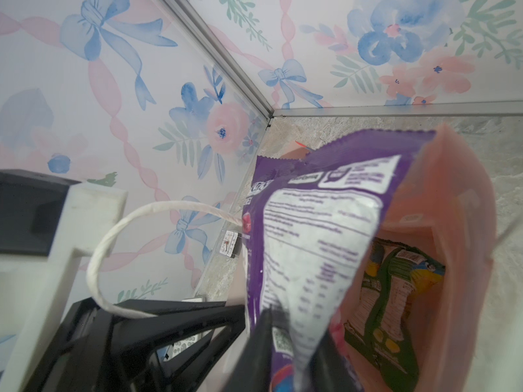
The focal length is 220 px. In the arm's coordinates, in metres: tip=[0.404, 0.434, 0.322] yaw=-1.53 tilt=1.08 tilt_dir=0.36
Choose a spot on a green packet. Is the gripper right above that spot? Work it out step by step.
Green packet: at (384, 334)
Where the gripper would land: (380, 326)
Error right in the picture ≈ 0.003 m
Error up in the picture ≈ -0.007 m
Picture right, in the arm's axes = (cos(yaw), sin(yaw)) = (cos(-1.53), sin(-1.53)) = (0.041, -0.999)
Picture up, in the arm's axes = (-sin(yaw), cos(yaw)) = (0.999, 0.041)
Move = error right * picture right + error up * picture up = 0.003 * (0.041, -0.999) + (-0.007) * (0.999, 0.041) = (-0.007, -0.003) m
New position = tip + move = (0.404, 0.434) + (-0.007, -0.003) = (0.397, 0.431) m
Length of the move = sqrt((-0.007)^2 + (-0.003)^2) = 0.008 m
Lined up (within 0.02 m)? 0.008 < 0.02, so yes
